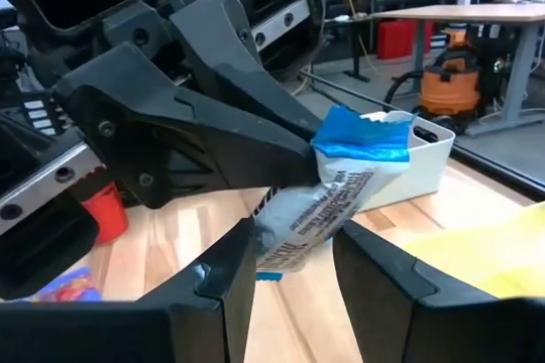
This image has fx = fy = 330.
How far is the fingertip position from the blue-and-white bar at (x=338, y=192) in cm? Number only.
2.8

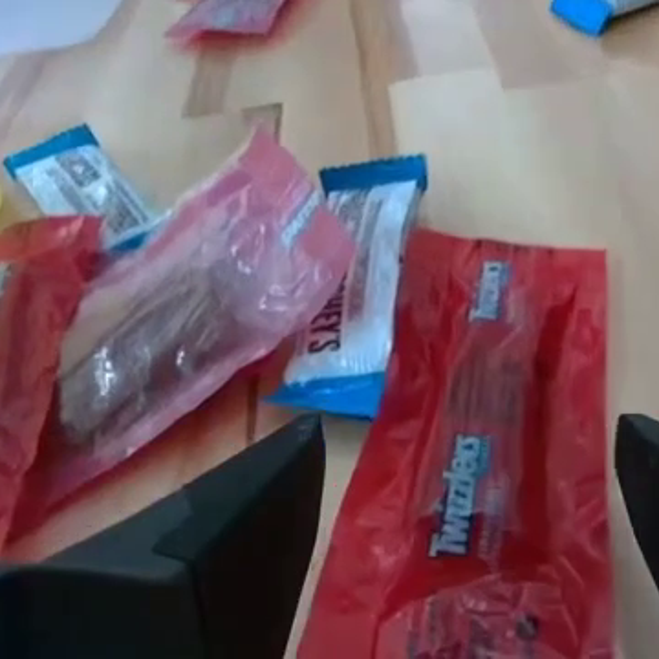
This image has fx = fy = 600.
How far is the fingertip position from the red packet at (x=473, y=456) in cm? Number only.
1.6

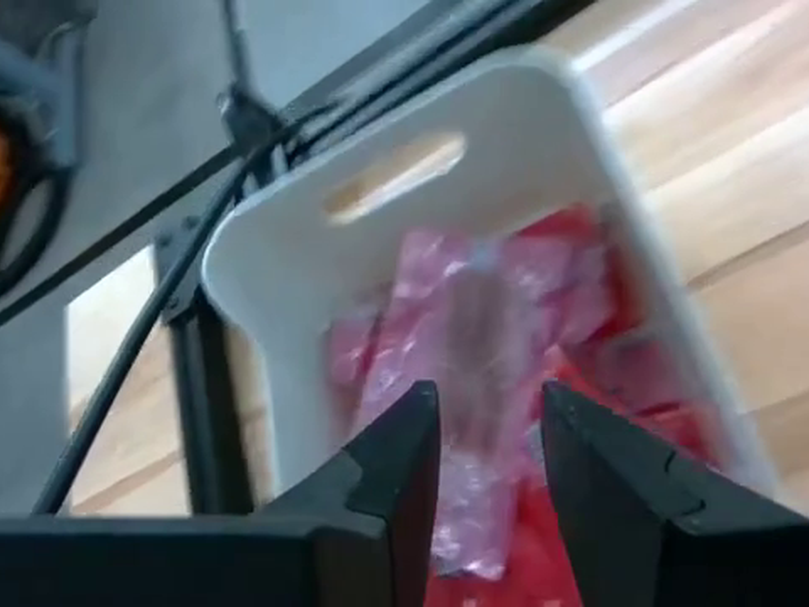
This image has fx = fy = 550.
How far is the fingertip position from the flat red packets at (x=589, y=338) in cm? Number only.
9.2

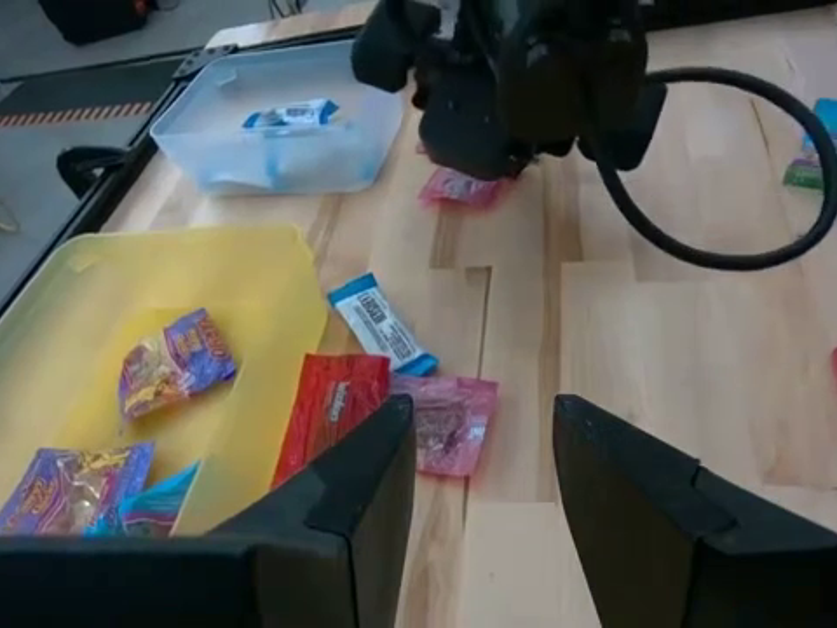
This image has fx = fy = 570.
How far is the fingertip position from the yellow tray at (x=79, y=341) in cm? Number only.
38.0

